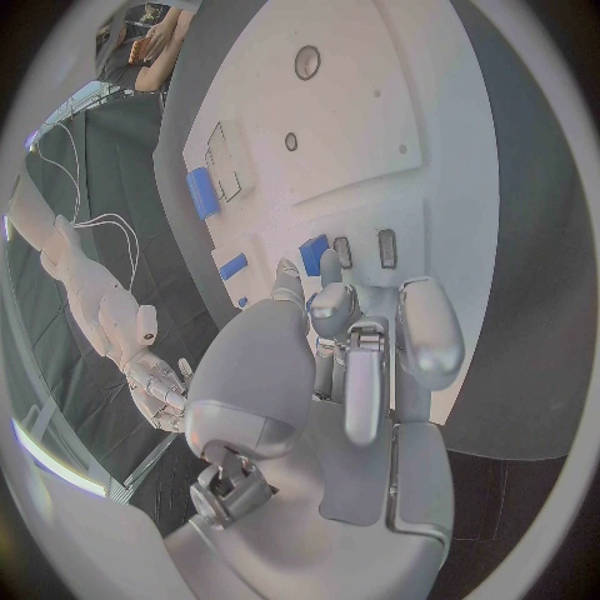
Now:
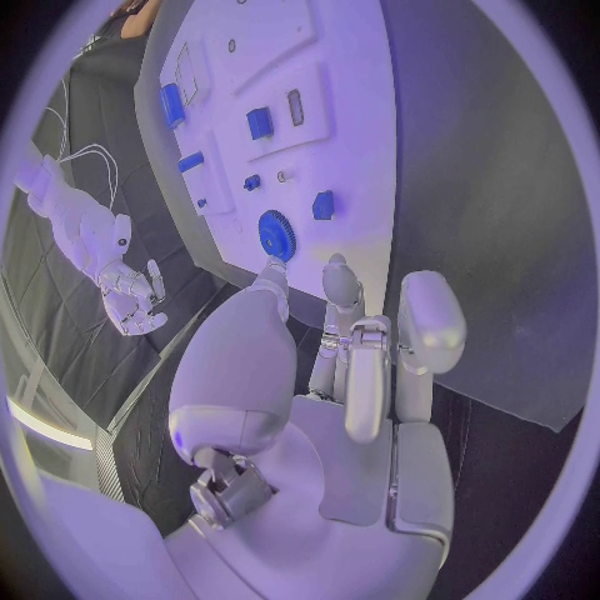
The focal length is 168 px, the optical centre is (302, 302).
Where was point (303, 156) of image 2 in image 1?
[382, 292]
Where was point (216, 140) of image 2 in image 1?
[263, 246]
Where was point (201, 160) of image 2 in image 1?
[245, 264]
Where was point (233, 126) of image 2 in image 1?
[288, 239]
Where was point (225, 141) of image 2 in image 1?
[276, 251]
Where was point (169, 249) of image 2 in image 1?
[194, 316]
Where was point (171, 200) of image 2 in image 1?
[199, 279]
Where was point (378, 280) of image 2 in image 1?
[444, 395]
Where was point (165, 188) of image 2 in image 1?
[192, 266]
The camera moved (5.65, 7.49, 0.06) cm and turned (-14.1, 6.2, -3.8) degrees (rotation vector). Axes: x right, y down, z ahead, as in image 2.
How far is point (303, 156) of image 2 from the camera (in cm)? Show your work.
Match in image 1: (382, 292)
Lens distortion: too large to triangulate
Depth by eye ≈ 13.9 cm
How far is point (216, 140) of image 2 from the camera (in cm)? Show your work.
Match in image 1: (263, 246)
Lens distortion: too large to triangulate
Depth by eye ≈ 17.7 cm
